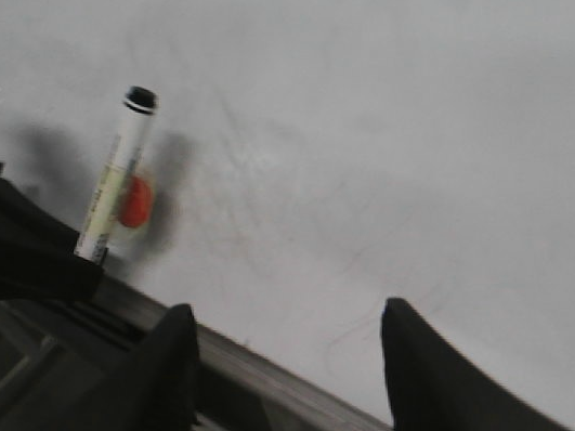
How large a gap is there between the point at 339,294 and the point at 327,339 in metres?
0.025

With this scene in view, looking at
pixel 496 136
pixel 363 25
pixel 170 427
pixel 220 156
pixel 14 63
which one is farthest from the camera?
pixel 14 63

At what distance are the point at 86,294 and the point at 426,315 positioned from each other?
0.180 m

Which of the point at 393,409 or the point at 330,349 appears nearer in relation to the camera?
the point at 393,409

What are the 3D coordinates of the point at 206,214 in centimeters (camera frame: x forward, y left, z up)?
(30.7, 4.7, 0.0)

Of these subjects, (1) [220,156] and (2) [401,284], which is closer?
(2) [401,284]

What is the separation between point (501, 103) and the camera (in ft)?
0.742

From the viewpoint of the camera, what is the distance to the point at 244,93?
28.8 cm

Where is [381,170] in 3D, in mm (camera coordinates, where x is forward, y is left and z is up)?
(254, -45, 22)

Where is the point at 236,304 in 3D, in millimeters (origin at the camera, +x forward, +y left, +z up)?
(301, 29, -50)

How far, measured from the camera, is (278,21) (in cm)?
27.4

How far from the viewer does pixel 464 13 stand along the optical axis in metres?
0.231

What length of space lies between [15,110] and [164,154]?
0.141 metres

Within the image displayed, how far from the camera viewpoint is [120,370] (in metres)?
0.086

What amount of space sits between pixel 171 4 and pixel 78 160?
0.400ft

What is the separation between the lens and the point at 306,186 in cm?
27.4

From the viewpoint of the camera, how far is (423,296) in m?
0.250

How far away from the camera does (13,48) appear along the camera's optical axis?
37.6 centimetres

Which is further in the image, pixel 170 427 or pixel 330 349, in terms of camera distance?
pixel 330 349

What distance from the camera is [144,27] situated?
12.49 inches

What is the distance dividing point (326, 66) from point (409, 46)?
42 mm

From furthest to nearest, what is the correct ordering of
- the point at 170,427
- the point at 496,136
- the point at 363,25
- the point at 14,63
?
1. the point at 14,63
2. the point at 363,25
3. the point at 496,136
4. the point at 170,427

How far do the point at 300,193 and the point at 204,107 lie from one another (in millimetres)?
78
